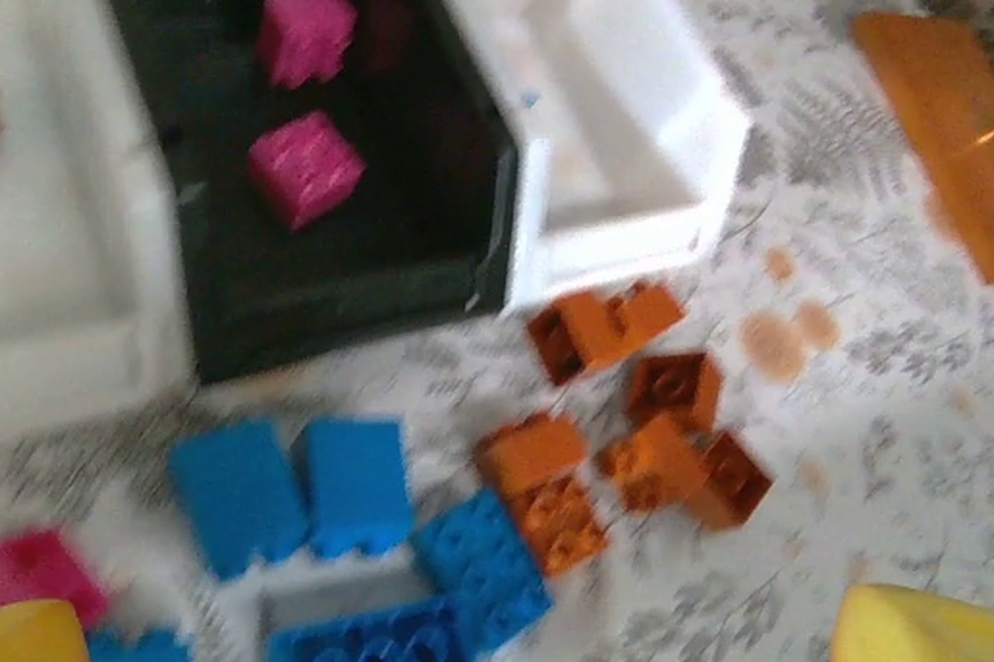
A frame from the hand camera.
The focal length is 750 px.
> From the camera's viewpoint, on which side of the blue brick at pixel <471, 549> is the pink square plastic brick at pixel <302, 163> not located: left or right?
right
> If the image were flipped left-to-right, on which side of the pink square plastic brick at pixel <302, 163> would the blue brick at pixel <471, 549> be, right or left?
left
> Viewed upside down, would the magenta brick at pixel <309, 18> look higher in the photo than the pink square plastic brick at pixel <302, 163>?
no
